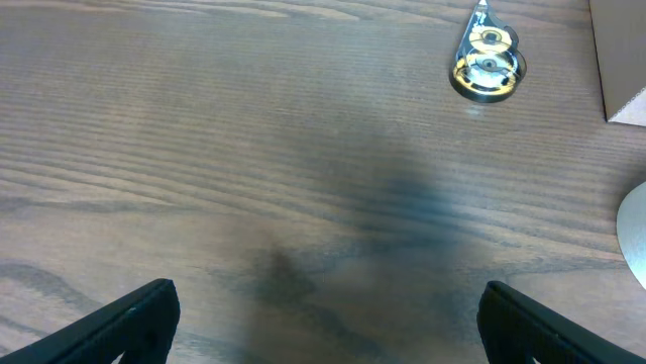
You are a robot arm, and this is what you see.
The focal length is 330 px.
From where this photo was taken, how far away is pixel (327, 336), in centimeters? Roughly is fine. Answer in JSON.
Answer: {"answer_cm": 16}
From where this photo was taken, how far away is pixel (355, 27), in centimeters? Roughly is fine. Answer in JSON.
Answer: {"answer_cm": 27}
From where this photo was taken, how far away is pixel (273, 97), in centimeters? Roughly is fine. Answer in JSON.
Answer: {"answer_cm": 24}
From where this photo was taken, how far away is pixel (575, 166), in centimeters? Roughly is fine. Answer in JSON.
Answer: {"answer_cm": 20}
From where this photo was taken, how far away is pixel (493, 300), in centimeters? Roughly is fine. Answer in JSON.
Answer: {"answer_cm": 9}
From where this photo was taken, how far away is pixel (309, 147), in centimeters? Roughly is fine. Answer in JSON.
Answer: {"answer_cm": 22}
